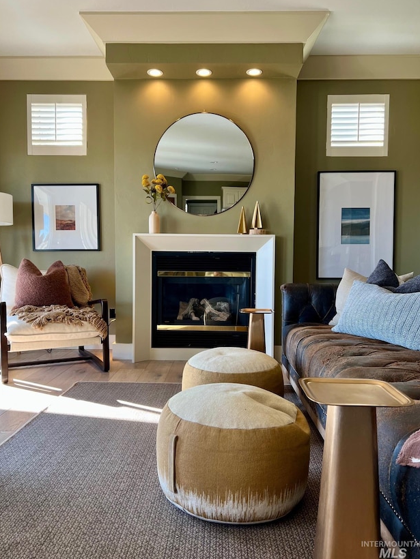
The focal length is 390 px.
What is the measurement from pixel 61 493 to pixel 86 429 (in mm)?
608

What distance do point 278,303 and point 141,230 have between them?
1488 mm

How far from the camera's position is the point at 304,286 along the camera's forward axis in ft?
9.83

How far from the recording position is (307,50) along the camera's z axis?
3.45 m

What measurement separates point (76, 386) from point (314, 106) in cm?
339

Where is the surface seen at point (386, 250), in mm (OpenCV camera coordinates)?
(1765, -289, 3944)

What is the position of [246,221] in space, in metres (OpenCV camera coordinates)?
(0.35, -0.54, 3.73)

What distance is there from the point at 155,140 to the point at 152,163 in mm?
214

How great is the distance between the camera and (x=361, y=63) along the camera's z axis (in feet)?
12.7

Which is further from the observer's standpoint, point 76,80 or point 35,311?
point 76,80

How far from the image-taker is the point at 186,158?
374 centimetres

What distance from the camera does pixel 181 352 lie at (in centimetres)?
376

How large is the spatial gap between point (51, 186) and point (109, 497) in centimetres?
337

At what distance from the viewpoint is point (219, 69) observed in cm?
346

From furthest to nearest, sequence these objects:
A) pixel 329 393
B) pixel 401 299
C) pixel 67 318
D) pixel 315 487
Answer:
pixel 67 318, pixel 401 299, pixel 315 487, pixel 329 393

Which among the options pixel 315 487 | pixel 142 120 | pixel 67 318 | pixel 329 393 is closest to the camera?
pixel 329 393

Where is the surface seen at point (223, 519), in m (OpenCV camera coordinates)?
(0.05, 0.80, 1.30)

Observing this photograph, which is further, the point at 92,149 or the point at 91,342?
the point at 92,149

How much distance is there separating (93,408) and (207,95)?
2.88 metres

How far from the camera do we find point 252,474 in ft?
4.13

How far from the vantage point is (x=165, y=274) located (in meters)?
3.78

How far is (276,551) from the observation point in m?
1.23

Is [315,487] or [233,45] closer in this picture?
[315,487]
